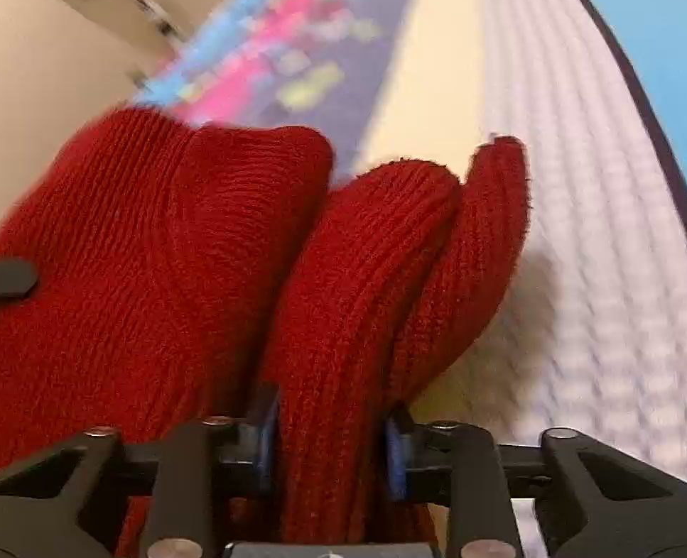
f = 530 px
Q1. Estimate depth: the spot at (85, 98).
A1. approximately 70 inches

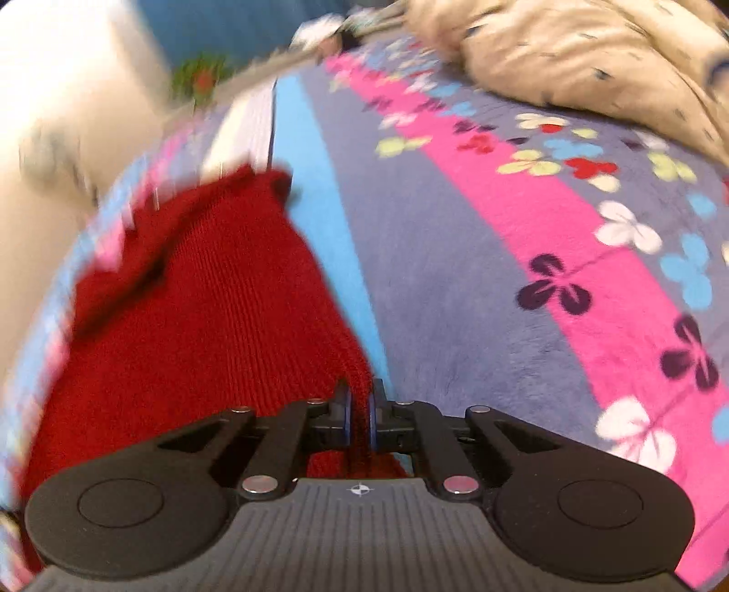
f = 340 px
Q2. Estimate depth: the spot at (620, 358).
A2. approximately 7 inches

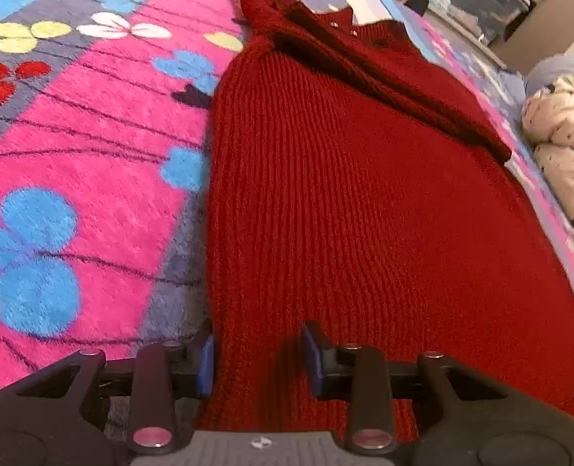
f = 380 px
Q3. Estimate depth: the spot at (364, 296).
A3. approximately 8 inches

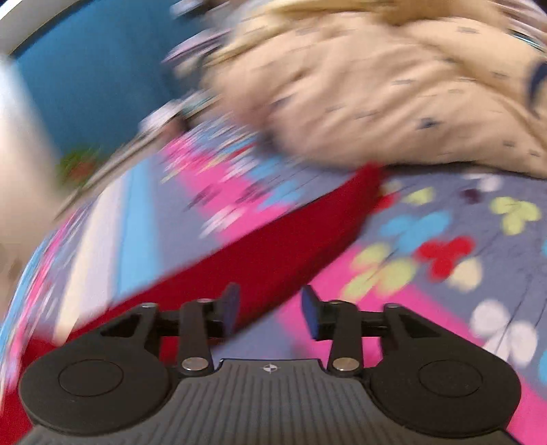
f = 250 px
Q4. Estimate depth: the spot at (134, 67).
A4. approximately 69 inches

